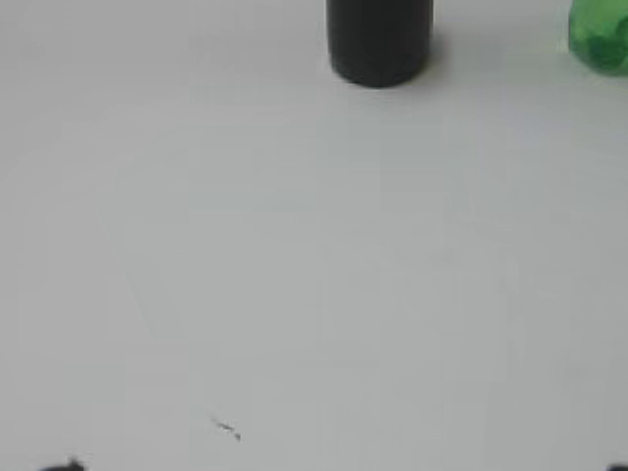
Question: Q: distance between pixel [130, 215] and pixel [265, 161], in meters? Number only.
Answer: 0.076

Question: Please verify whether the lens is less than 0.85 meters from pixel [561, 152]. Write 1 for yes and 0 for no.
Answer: 1

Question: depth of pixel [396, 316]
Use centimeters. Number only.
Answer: 43.4

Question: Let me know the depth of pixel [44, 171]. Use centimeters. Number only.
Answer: 50.2

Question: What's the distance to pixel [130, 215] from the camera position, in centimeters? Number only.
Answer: 48.1

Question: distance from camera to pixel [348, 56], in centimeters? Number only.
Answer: 54.3

